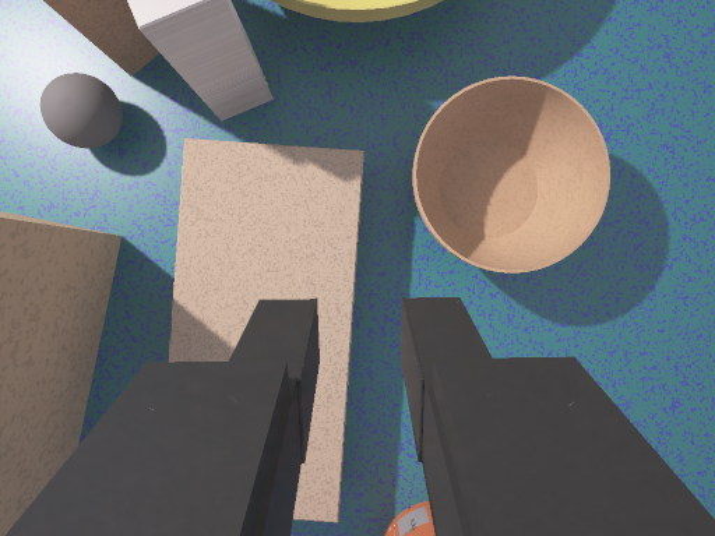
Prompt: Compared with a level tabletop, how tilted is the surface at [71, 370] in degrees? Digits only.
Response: 90

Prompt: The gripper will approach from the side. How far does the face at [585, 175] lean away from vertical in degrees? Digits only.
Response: 17

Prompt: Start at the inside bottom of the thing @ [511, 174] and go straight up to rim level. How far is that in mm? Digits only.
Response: 47

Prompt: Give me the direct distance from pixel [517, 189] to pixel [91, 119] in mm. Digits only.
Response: 254

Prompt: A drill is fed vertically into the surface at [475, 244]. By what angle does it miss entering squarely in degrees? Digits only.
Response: 53

